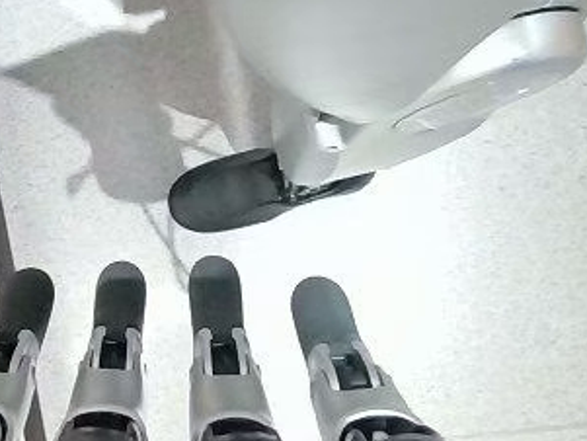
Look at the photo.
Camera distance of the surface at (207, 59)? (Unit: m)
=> ~0.522m
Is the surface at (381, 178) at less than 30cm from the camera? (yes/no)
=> No
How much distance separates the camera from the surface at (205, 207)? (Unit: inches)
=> ~19.2in
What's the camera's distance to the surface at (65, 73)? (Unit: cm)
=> ~50.8cm
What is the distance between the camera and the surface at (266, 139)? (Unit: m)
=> ~0.525m
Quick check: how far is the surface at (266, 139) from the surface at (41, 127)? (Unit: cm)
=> ~20.2cm
